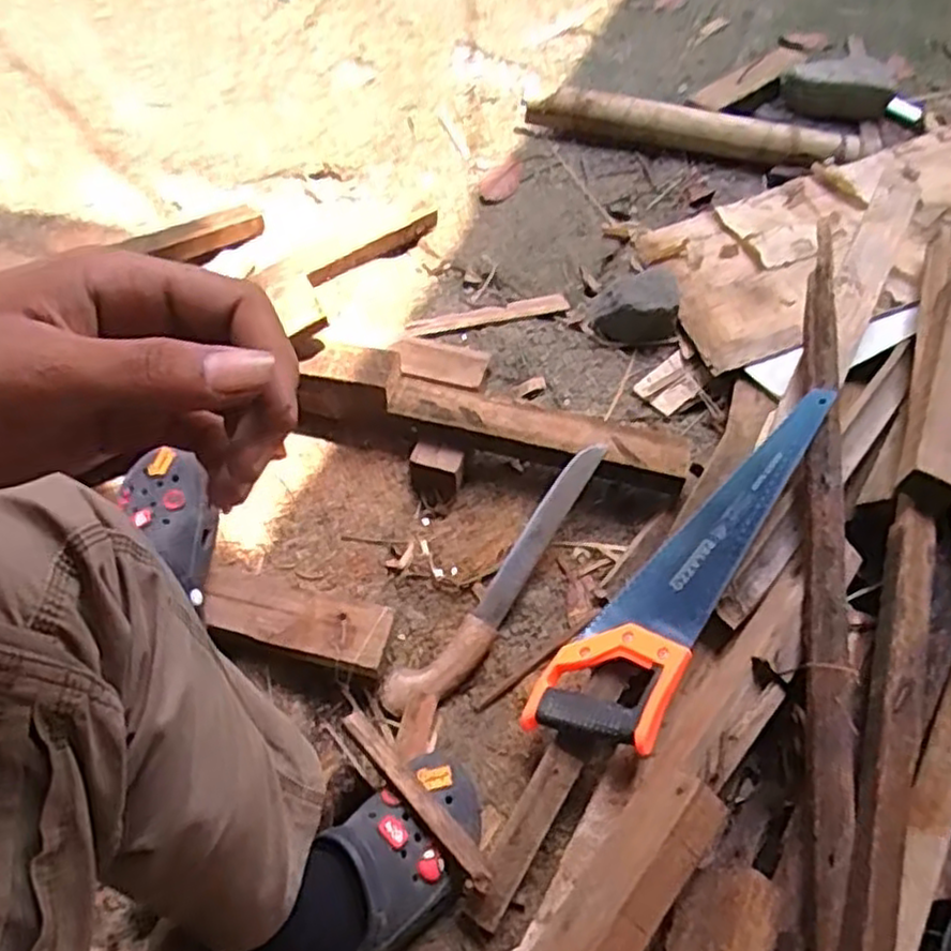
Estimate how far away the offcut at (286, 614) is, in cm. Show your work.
Endpoints: (205, 594), (386, 644)
Real size ≈ 19.4 cm
Size in the image = √((386 − 205)² + (644 − 594)²) = 188 px
Focal length ≈ 760 px
Distance from the camera = focal length × real size / size in the image = 760 × 19.4 / 188 = 78.4 cm
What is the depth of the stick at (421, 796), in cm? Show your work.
Endpoints: (350, 713), (490, 882)
Real size ≈ 19.4 cm
Size in the image = √((490 − 350)² + (882 − 713)²) = 219 px
Distance from the camera = focal length × real size / size in the image = 760 × 19.4 / 219 = 67.3 cm
